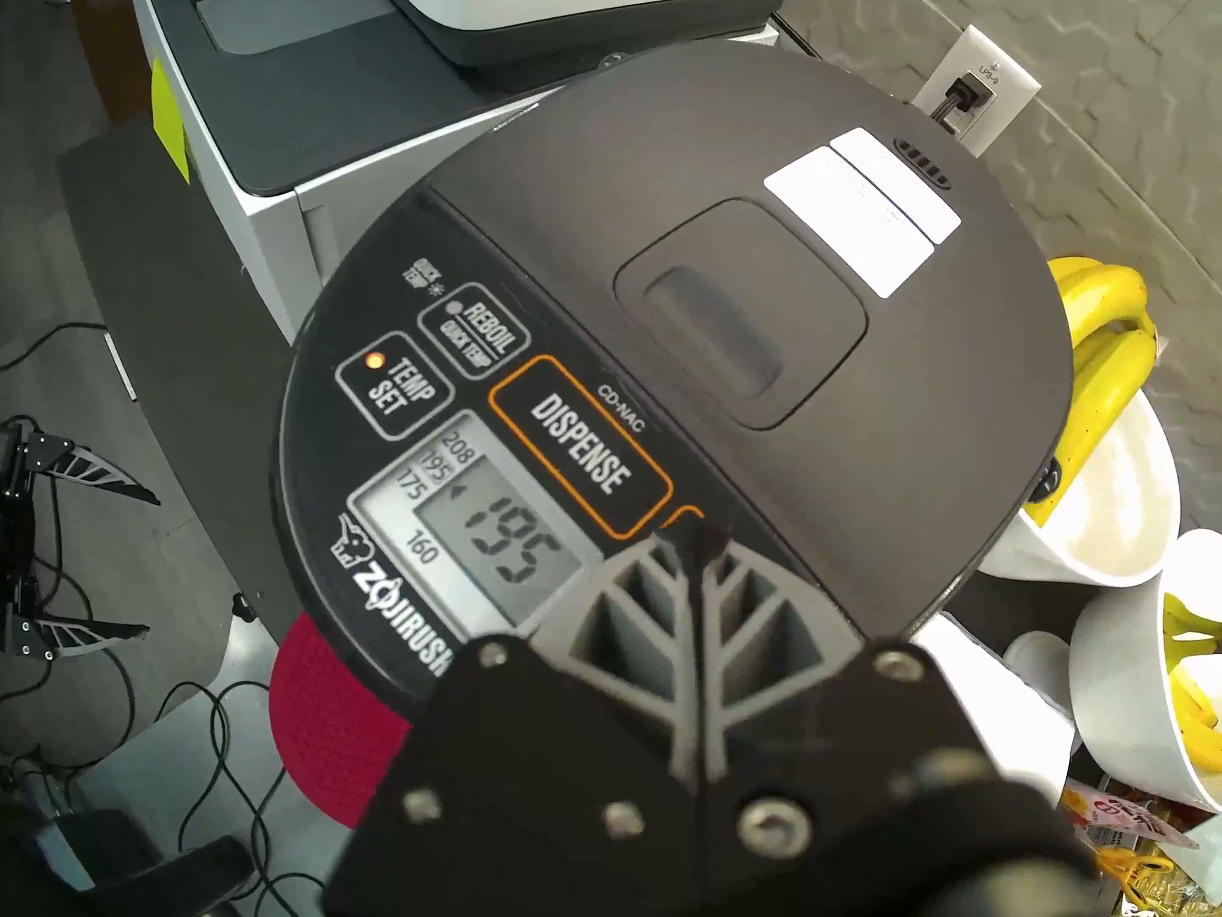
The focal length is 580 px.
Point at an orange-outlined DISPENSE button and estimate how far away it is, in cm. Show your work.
Pixel: (559, 421)
Endpoints: (551, 472), (613, 415)
Size in pixels = √((613 − 551)² + (472 − 415)²) = 84 px
Physical size ≈ 1.8 cm
Depth = focal length × physical size / size in pixels = 580 × 1.8 / 84 = 12.4 cm
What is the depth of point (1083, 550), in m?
0.40
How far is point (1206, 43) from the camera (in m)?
0.31
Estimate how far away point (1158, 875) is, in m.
0.31
